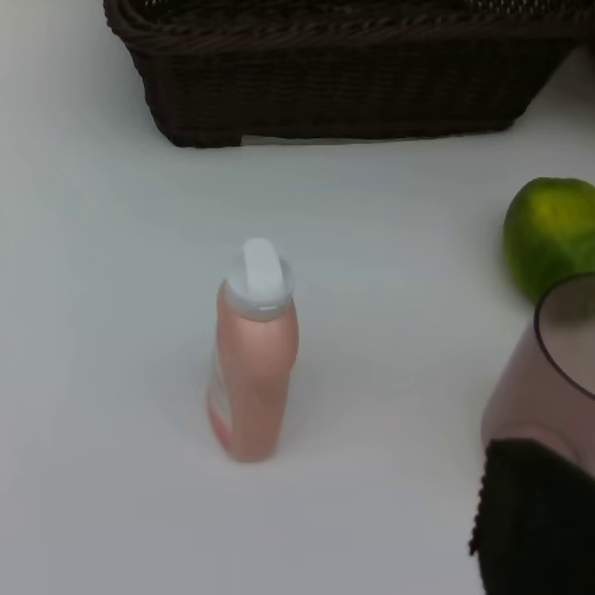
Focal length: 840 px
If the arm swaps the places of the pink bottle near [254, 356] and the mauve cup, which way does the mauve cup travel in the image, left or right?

left

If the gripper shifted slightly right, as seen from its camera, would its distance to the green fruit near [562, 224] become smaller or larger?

smaller

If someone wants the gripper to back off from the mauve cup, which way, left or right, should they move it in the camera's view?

left

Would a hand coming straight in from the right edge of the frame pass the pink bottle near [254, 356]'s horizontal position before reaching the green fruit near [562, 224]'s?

no

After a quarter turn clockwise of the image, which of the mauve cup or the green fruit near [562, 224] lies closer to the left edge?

the mauve cup

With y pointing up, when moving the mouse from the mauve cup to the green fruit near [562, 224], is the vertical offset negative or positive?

positive

